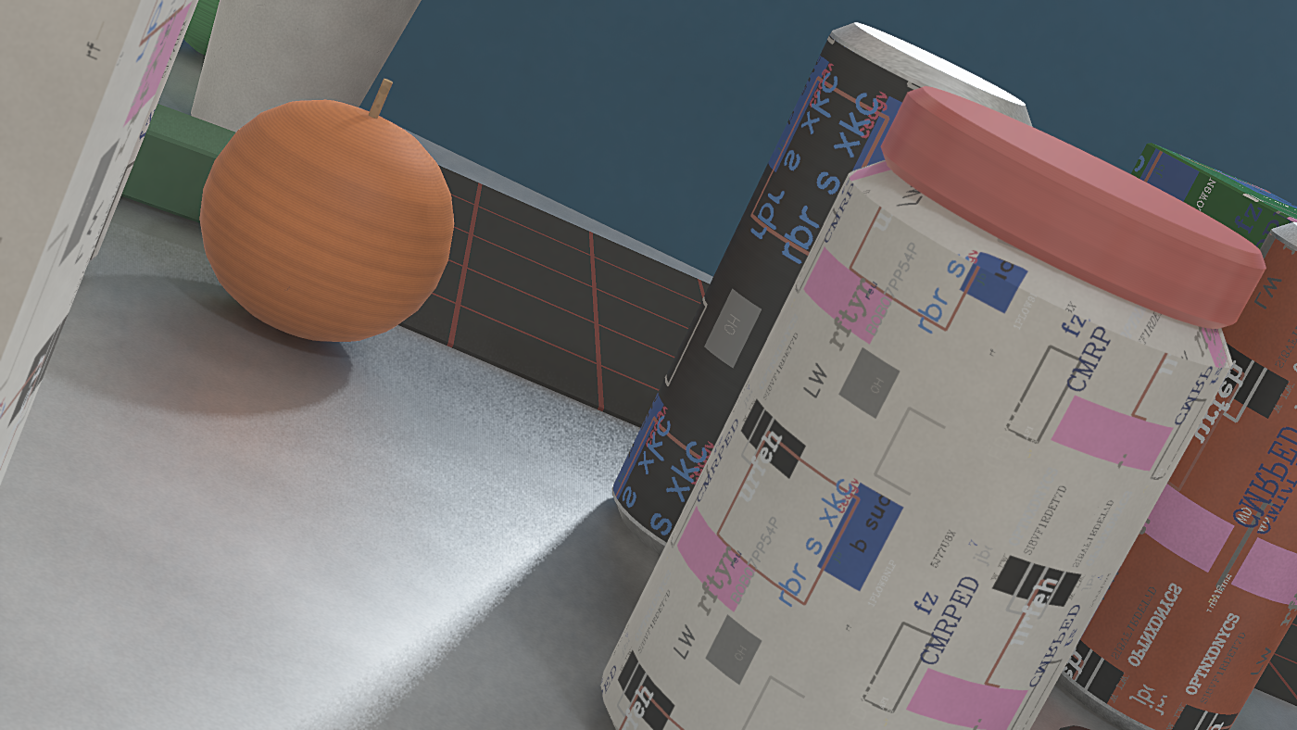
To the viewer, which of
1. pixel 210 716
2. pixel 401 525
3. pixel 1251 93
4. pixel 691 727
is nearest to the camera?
pixel 210 716

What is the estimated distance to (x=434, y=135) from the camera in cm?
120.5

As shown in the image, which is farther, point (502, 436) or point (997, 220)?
point (502, 436)

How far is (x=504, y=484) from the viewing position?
502 mm

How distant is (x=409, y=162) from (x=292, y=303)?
0.05 meters

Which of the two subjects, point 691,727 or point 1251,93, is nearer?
point 691,727

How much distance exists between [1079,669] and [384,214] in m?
0.21

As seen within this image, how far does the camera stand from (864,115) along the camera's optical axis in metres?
0.47

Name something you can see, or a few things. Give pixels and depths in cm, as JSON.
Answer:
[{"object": "jar", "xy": [938, 442], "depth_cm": 35.0}]

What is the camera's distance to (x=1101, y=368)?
0.35 meters

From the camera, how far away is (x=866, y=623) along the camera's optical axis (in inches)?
14.11

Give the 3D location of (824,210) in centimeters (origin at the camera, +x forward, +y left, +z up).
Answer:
(47.7, -4.1, 3.6)

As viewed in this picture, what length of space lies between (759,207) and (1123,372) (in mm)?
159

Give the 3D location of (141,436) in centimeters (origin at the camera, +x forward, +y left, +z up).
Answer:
(43.1, 10.6, -1.5)

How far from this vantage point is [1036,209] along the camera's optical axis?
0.34 meters

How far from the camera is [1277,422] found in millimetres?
512

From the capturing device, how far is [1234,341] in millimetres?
523

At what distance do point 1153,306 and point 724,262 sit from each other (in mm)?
166
